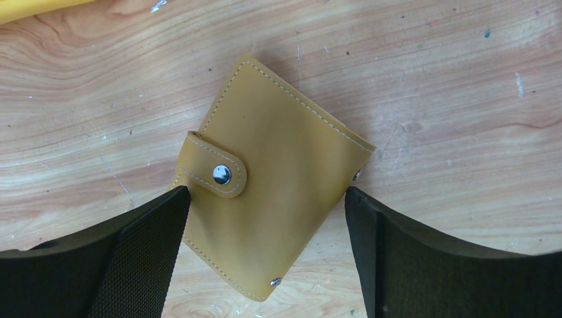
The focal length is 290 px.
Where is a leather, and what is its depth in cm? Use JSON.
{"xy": [297, 150], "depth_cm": 13.2}
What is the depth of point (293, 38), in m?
0.14
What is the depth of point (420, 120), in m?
0.14
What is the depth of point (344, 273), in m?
0.17
